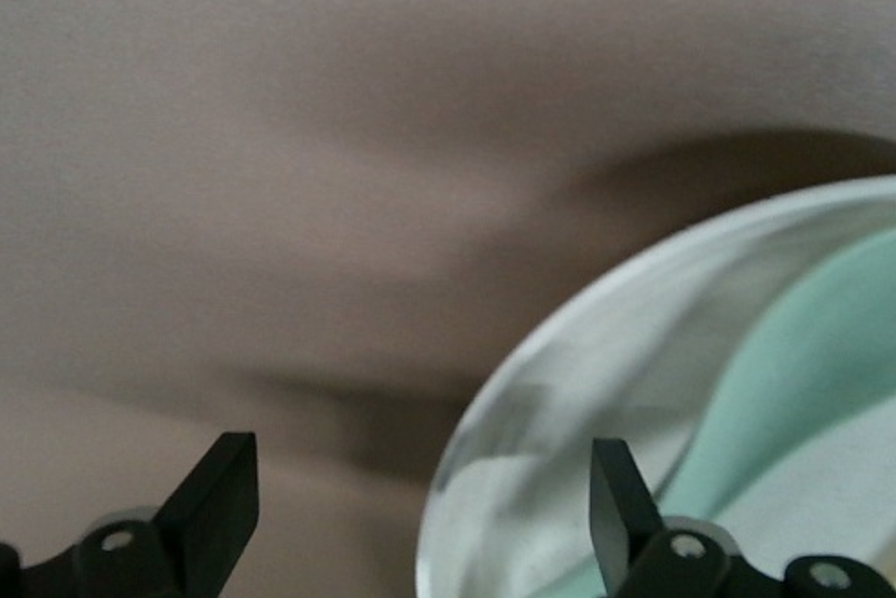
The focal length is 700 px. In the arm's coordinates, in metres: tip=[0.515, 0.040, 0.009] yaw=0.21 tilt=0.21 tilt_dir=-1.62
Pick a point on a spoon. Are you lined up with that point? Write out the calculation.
Spoon: at (893, 305)
Where the gripper would land: (423, 488)
Error right in the image ≈ 0.098 m
Error up in the image ≈ 0.049 m
Image right, in the arm's axes = (cos(yaw), sin(yaw)) = (cos(0.21), sin(0.21)) = (0.978, 0.208)
Image up, in the arm's axes = (-sin(yaw), cos(yaw)) = (-0.208, 0.978)
Move = error right × image right + error up × image up = 0.098 × (0.978, 0.208) + 0.049 × (-0.208, 0.978) = (0.086, 0.068) m
Goal = tip + move = (0.515, 0.040) + (0.086, 0.068) = (0.601, 0.108) m
Length of the move = √(0.086² + 0.068²) = 0.110 m
Lined up (within 0.02 m)? 0.110 ≥ 0.02, so no
